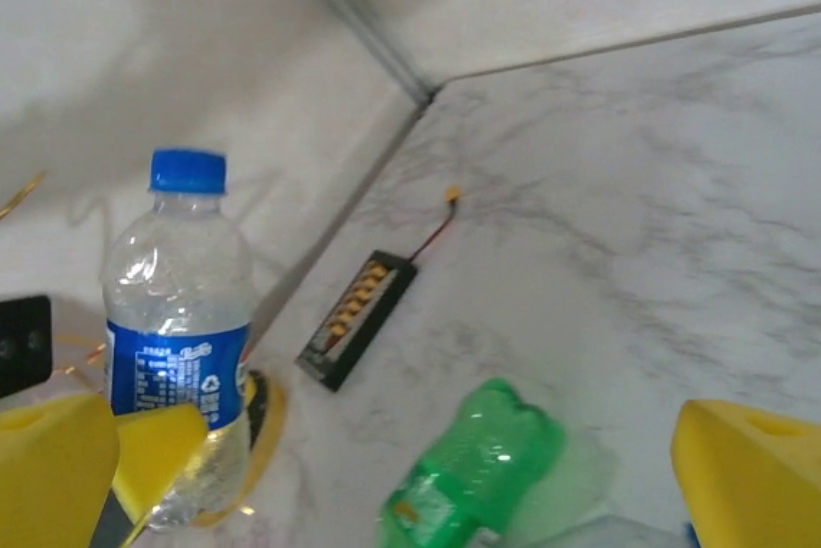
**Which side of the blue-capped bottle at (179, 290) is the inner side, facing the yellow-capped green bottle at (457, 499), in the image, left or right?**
right

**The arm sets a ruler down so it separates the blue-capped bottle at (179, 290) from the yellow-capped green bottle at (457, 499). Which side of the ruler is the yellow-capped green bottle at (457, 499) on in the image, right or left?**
right

